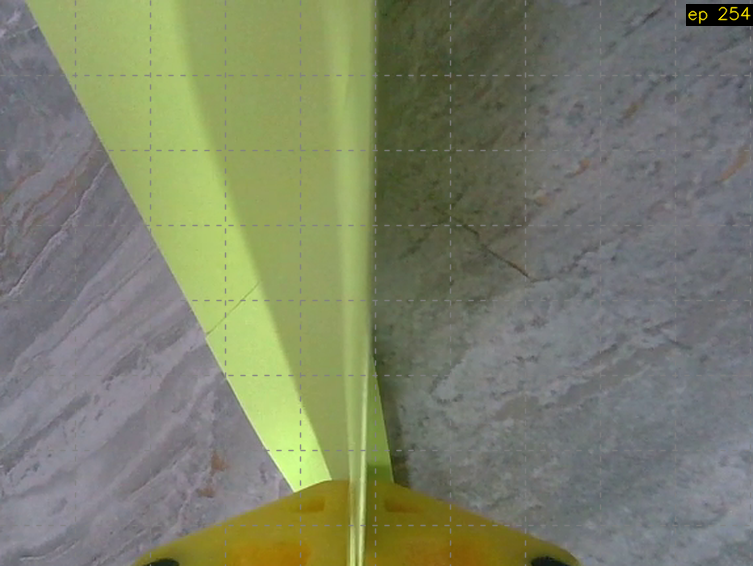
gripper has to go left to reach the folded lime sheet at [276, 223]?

yes

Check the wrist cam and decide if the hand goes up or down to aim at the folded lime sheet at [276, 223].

up

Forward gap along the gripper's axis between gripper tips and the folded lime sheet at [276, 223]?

0.032 m

